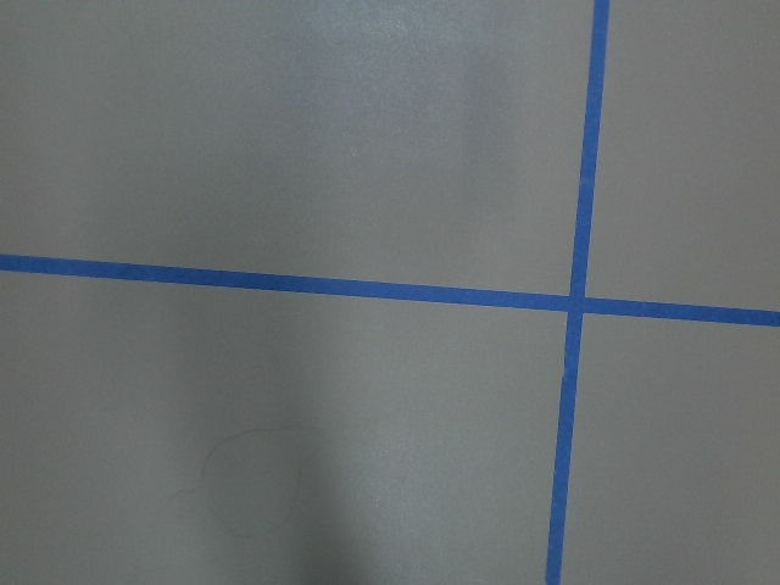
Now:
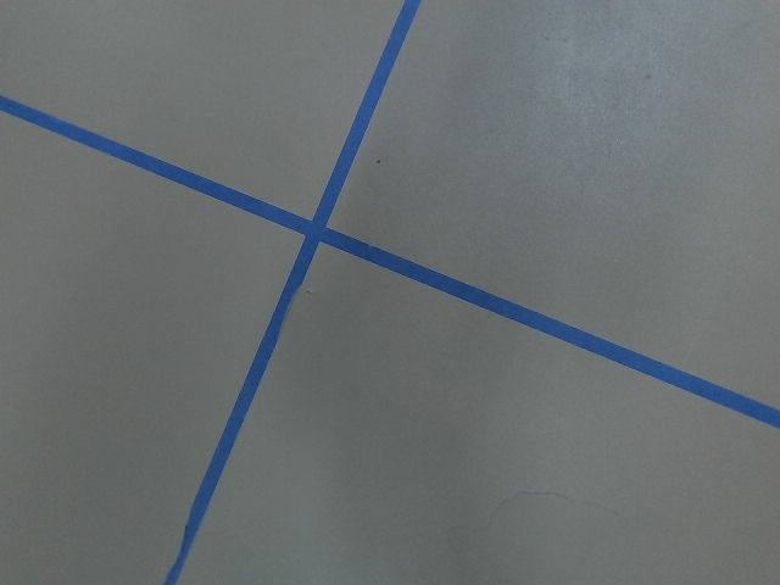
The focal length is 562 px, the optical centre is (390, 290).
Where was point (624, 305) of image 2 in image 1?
[266, 236]
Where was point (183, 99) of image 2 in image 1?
out of view
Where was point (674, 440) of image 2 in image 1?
[349, 344]
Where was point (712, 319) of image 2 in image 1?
[347, 225]
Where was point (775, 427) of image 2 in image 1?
[430, 302]
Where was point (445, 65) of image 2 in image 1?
[17, 52]
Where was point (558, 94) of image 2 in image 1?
[139, 52]
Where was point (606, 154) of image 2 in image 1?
[203, 98]
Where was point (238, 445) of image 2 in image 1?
out of view
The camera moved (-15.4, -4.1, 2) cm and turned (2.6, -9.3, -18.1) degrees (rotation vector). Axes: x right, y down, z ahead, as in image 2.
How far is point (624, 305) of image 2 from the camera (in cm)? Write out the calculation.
In image 1: (266, 236)
Lens distortion: small
Corrected for the turn = (266, 236) rotated by (-2.6, 9.3, 18.1) degrees = (376, 241)
Disparity in x = 376 - 624 = -248 px
Pixels from centre = 376 - 390 = -14 px
Depth = (focal length × move right - pixels from centre × move ahead) / disparity = (562 × (-15.4) - (-14) × 2) / (-248) = (-8654.8 - (-28)) / (-248) = -8626.8 / (-248) = 34.8 cm
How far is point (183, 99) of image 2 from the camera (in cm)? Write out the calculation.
In image 1: out of view, so can't triangulate
Estimated depth ≈ 38.4 cm
